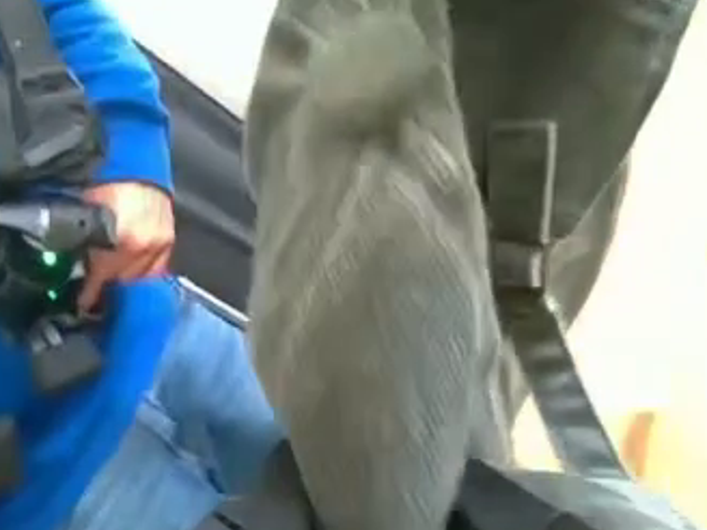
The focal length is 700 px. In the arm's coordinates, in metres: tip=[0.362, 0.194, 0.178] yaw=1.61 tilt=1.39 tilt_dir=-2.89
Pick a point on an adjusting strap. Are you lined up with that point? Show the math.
Adjusting strap: pixel (533, 287)
Where the gripper would land if lowered vertically: below the picture
Offset right in the picture ≈ 0.021 m
Offset up in the picture ≈ 0.065 m
Picture right, in the arm's axes = (cos(yaw), sin(yaw)) = (cos(1.61), sin(1.61)) = (-0.039, 0.999)
Picture up, in the arm's axes = (-sin(yaw), cos(yaw)) = (-0.999, -0.039)
Move = offset right × picture right + offset up × picture up = 0.021 × (-0.039, 0.999) + 0.065 × (-0.999, -0.039) = (-0.066, 0.018) m
Target = tip + move = (0.362, 0.194) + (-0.066, 0.018) = (0.296, 0.212) m
Distance to move = √((-0.066)² + 0.018²) = 0.068 m
Lined up (within 0.02 m)? 0.068 ≥ 0.02, so no
